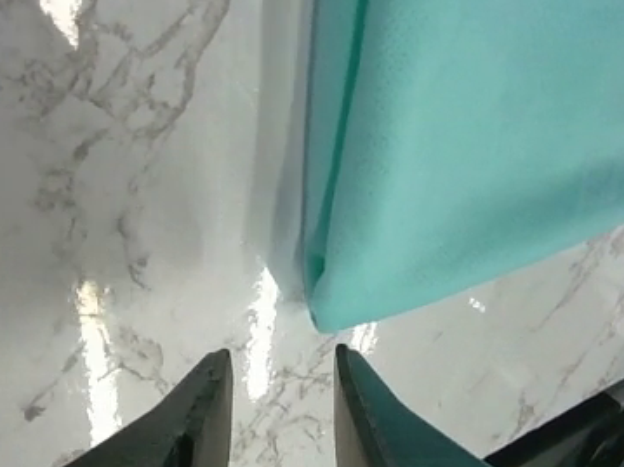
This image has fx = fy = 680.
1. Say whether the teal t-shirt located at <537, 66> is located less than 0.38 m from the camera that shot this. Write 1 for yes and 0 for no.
1
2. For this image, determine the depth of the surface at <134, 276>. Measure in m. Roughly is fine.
approx. 0.16 m
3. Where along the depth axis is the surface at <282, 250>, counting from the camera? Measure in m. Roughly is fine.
approx. 0.18 m
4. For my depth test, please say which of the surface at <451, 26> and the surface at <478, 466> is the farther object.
the surface at <451, 26>
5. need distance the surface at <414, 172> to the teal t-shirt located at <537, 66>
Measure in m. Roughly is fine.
approx. 0.05 m
